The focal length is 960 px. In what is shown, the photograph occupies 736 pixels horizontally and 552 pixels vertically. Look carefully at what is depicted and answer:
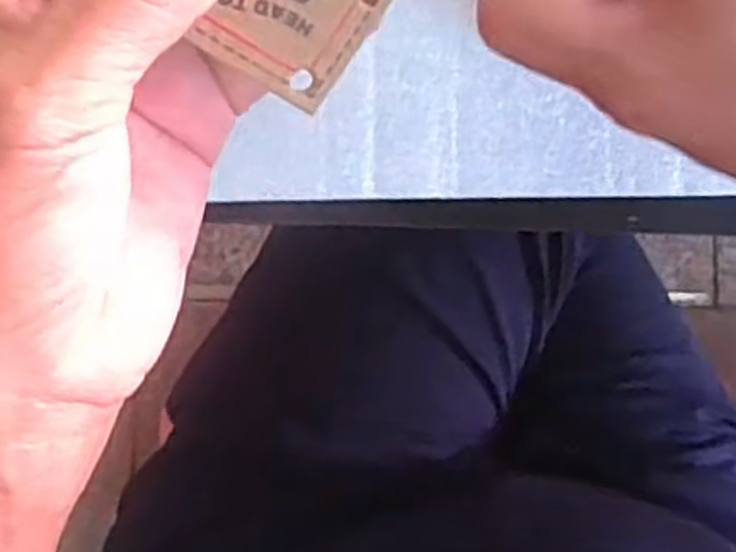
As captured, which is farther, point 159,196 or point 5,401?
point 159,196

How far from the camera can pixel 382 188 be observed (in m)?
0.273

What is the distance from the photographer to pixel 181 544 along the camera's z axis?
1.421ft

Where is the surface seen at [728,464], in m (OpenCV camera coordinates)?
(0.171, 0.088, 0.456)

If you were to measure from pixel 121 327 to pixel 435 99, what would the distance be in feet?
0.363

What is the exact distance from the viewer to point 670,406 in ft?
1.498

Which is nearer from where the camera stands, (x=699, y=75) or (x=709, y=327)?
(x=699, y=75)

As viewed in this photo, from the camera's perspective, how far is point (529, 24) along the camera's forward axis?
0.202 m

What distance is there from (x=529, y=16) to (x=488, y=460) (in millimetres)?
278

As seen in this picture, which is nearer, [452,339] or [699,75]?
[699,75]

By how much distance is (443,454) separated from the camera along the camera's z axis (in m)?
0.442

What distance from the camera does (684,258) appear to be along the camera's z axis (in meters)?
1.021

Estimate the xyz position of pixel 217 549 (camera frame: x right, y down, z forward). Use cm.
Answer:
(-5.9, 10.8, 41.9)

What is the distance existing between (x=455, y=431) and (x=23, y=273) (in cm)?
29.6

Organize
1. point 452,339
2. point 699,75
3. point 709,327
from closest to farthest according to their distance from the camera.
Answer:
1. point 699,75
2. point 452,339
3. point 709,327

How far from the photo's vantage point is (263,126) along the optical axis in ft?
0.899

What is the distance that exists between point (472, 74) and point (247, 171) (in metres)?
0.070

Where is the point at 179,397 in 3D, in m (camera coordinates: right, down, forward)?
(-0.089, 0.056, 0.491)

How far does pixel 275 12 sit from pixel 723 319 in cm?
90.6

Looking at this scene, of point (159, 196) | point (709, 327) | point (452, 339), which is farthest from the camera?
point (709, 327)

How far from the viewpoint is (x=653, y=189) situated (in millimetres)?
267

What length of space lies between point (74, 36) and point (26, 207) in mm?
31

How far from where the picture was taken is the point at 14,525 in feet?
0.721
